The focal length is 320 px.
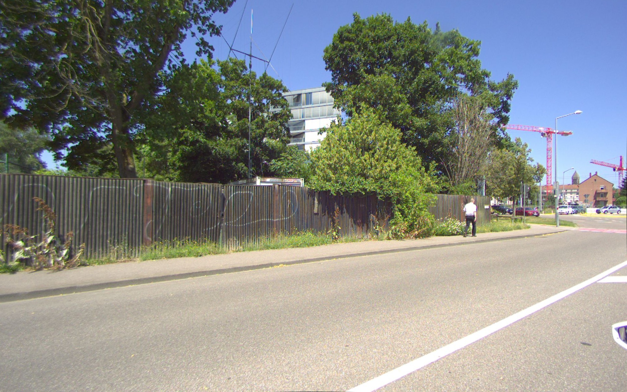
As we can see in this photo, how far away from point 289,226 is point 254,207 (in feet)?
5.11

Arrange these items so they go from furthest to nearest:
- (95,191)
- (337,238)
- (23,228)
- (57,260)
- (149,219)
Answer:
(337,238) > (149,219) > (95,191) > (57,260) > (23,228)

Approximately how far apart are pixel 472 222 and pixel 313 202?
8481 mm

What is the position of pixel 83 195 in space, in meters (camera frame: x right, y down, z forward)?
(-5.72, -0.07, 7.92)

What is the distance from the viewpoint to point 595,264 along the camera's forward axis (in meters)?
8.13

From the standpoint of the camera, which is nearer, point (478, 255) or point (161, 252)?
point (161, 252)

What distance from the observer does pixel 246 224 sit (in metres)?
10.4

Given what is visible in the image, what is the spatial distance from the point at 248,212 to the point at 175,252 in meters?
2.52

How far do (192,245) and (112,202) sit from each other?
7.37 ft

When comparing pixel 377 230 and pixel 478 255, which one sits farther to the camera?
pixel 377 230

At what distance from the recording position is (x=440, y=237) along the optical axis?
13.5m

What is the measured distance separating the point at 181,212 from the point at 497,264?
8.63 m

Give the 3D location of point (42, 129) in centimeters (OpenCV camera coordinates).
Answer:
(-1149, -277, 1350)

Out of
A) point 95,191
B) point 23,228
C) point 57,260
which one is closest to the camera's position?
point 23,228

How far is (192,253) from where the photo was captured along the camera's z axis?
8812 mm

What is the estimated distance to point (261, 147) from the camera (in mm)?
29929

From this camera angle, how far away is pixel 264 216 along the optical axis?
1079 cm

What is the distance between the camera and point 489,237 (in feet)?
48.9

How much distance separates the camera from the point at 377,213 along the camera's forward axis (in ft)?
46.8

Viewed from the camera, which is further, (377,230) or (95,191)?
(377,230)

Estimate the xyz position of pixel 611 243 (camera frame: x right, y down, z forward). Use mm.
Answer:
(11560, 1703, 12587)

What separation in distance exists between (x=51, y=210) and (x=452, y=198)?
56.9 feet

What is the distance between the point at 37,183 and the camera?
7.36 meters
